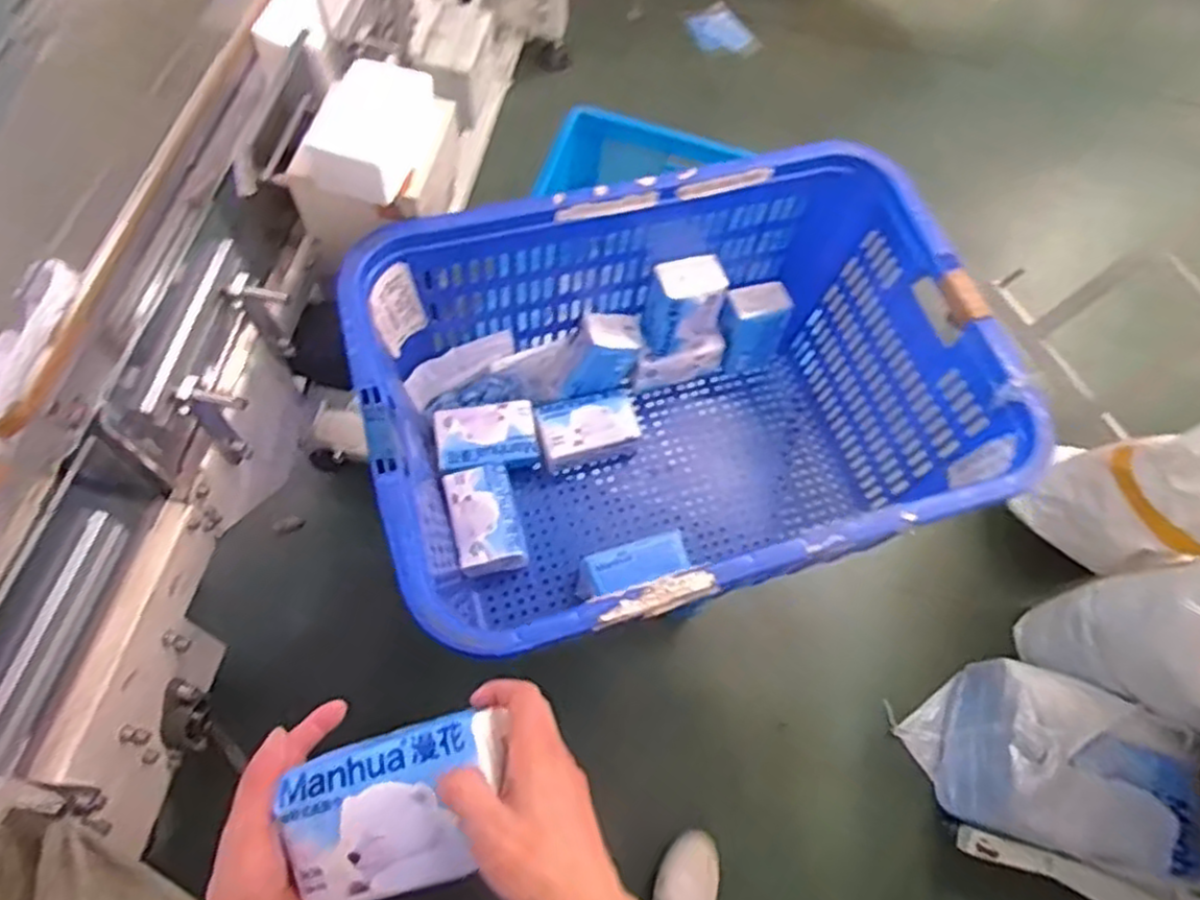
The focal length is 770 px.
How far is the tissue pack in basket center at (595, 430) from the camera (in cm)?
114.2
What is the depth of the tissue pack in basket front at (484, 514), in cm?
107.3
